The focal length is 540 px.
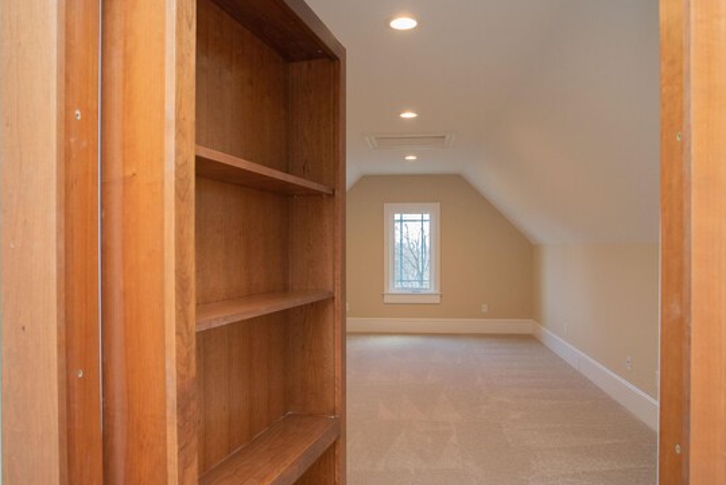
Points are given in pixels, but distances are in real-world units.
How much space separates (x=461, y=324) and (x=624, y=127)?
5.17 meters

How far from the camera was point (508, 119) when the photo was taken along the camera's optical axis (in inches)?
163

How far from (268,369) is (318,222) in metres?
0.56

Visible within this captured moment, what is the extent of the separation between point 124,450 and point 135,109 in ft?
2.11

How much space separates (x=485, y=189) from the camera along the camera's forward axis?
7086 mm

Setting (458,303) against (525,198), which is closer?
(525,198)

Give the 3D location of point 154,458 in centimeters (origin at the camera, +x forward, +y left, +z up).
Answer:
(102, 39, -41)

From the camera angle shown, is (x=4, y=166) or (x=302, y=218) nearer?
(x=4, y=166)

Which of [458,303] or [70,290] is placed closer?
[70,290]

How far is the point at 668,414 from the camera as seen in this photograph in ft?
3.08

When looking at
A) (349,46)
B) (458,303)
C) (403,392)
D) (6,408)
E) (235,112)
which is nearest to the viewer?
(6,408)

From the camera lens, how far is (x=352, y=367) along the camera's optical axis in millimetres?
5492

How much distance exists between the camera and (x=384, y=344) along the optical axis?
6.76 metres

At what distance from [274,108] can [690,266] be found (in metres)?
1.50

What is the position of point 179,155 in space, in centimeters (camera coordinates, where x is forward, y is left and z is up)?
(103, 34, 16)

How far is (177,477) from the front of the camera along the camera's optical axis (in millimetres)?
1009

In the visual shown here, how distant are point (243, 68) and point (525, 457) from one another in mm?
2607

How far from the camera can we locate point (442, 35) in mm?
2731

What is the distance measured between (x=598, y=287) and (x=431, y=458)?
2.52m

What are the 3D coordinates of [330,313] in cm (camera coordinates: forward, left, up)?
(198, 12, -26)

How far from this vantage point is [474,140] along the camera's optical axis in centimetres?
521

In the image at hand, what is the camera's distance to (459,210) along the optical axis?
25.2 feet

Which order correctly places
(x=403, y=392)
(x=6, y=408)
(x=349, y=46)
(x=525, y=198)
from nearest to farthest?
1. (x=6, y=408)
2. (x=349, y=46)
3. (x=403, y=392)
4. (x=525, y=198)
